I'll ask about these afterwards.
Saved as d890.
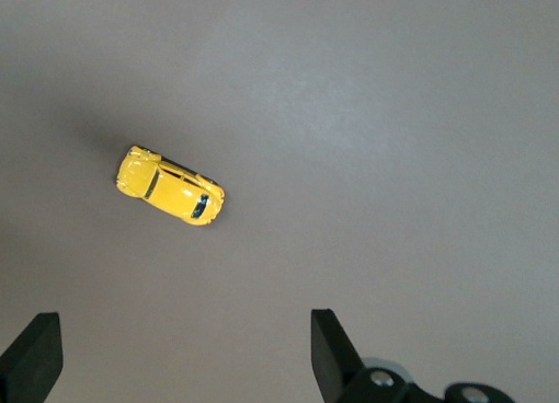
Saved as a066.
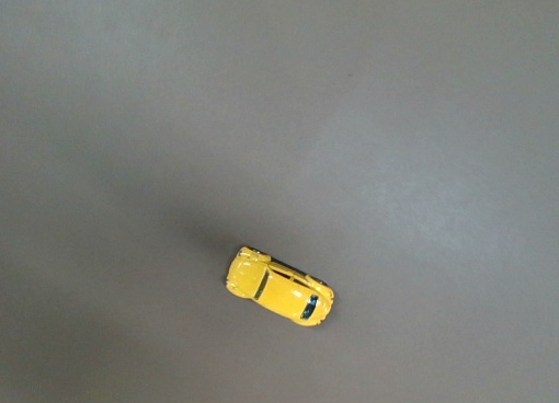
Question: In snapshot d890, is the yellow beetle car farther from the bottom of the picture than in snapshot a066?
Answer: yes

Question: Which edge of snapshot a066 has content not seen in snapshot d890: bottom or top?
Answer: top

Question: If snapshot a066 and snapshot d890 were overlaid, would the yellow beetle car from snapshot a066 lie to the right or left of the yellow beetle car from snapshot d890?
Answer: right

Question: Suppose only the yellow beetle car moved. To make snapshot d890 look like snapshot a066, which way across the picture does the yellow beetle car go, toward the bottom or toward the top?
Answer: toward the bottom

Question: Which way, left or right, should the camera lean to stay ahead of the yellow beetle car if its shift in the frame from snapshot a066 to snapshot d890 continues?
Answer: left

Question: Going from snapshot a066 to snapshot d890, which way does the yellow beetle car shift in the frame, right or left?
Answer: left

